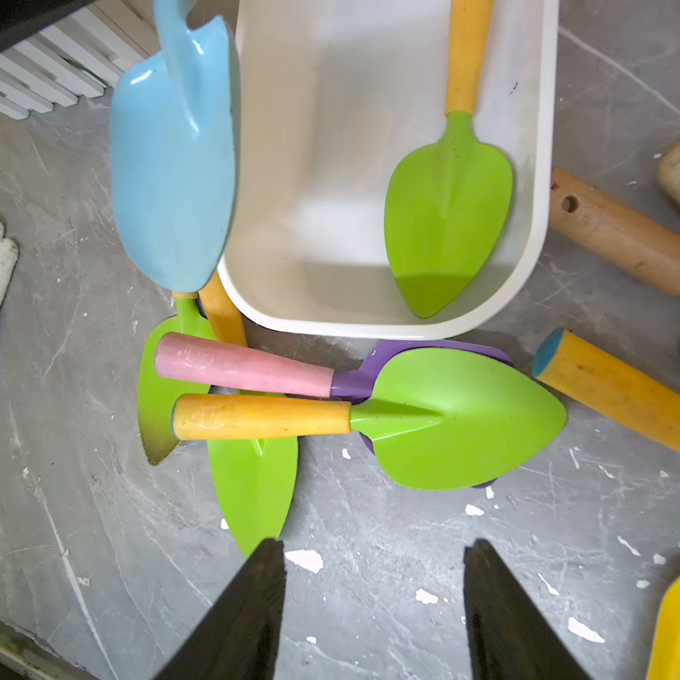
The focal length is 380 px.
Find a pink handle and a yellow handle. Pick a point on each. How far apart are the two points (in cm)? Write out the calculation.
Pink handle: at (191, 360), depth ≈ 21.9 cm
Yellow handle: at (471, 29), depth ≈ 20.3 cm
Difference across the image ≈ 22.7 cm
Depth difference = 21.9 − 20.3 = 1.6 cm
Straight-line distance = √(difference across the image² + depth difference²) = √(22.7² + 1.6²) = 22.8 cm
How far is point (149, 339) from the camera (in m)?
0.298
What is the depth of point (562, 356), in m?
0.172
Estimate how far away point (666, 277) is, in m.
0.174
